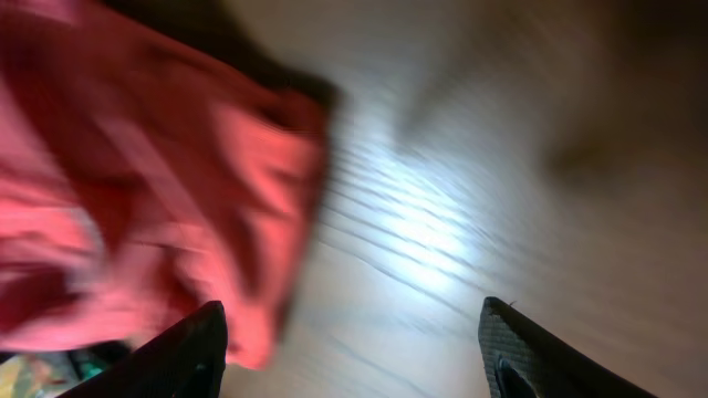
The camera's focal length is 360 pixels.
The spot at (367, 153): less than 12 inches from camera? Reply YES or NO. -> YES
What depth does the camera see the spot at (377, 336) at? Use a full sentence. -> The estimated depth of the spot at (377, 336) from the camera is 7.0 inches.
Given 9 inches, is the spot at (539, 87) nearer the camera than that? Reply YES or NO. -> YES
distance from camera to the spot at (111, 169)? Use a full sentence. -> In camera coordinates, the spot at (111, 169) has a depth of 5.7 inches.
